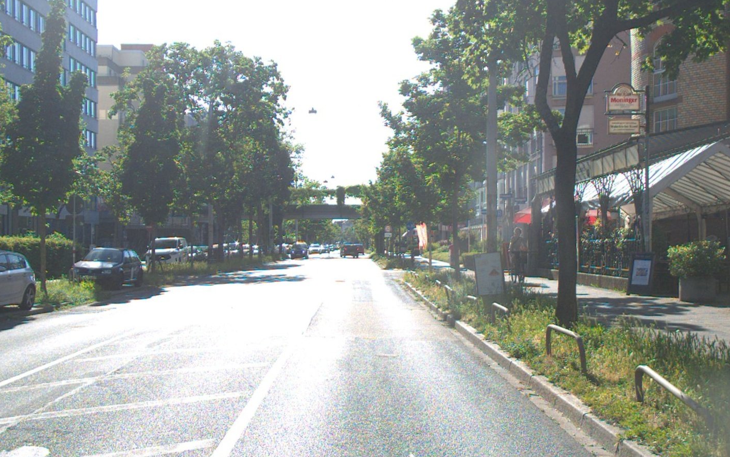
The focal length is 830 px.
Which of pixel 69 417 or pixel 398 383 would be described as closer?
pixel 69 417

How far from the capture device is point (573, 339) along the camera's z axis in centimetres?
1054

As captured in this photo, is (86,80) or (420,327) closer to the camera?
(420,327)

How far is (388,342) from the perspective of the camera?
1377 cm

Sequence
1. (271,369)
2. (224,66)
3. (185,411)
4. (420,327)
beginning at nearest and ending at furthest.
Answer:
(185,411)
(271,369)
(420,327)
(224,66)

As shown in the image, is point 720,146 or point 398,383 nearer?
point 398,383

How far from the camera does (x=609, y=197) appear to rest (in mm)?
23801

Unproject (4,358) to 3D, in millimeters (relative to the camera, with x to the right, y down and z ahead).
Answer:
(-5092, 1745, 11760)

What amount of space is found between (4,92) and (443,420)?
134 ft

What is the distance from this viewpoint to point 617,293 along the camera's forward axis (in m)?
21.3

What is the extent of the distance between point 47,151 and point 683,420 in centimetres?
2082

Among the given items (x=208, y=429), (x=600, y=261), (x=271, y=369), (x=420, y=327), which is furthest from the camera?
(x=600, y=261)

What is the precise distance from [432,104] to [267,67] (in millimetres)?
31294

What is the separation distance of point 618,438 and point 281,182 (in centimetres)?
6638

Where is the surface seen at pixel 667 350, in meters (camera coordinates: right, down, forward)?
(3.24, 1.24, 8.84)

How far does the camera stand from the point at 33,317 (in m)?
20.0

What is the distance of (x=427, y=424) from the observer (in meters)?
7.33

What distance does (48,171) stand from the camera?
23.1 m

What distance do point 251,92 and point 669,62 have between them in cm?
4056

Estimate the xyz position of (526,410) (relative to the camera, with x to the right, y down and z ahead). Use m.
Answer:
(1.54, 1.66, 7.89)

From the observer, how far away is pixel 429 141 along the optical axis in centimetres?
2502

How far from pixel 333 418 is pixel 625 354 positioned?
130 inches

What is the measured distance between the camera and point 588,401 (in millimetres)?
7754
